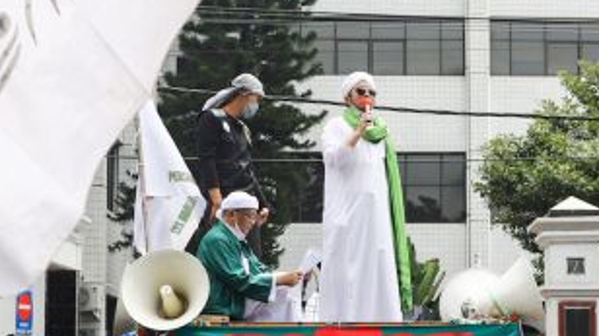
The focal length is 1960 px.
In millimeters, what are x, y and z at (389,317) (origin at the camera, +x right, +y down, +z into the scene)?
(555, 920, 12096)

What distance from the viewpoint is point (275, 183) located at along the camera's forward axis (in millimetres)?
41823

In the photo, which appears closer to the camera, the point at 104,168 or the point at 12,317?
the point at 12,317

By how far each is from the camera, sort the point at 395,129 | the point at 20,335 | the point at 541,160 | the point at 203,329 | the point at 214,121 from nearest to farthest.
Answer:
the point at 203,329, the point at 214,121, the point at 20,335, the point at 541,160, the point at 395,129

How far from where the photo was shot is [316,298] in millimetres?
14148

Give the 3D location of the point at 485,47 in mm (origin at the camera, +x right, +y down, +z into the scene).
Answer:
(4366, -2836, 46264)

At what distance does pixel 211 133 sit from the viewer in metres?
12.7

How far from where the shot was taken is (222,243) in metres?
11.0

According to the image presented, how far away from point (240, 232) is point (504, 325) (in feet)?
5.20

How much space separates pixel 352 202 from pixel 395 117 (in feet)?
113

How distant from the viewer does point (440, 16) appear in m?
46.4

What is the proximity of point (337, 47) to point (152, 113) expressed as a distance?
3219 cm

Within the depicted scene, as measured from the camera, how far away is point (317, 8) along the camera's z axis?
148ft

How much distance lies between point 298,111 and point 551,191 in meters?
6.04

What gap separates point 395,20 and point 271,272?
34899 mm

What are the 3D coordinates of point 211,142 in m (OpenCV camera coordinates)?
(-0.57, -0.16, 12.73)

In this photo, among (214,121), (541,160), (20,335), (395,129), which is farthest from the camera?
(395,129)

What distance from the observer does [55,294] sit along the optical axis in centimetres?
4038

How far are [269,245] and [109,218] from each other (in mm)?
4329

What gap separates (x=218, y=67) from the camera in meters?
40.9

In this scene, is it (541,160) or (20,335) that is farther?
(541,160)

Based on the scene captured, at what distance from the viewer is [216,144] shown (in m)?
12.7

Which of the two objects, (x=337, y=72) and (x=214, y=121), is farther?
(x=337, y=72)
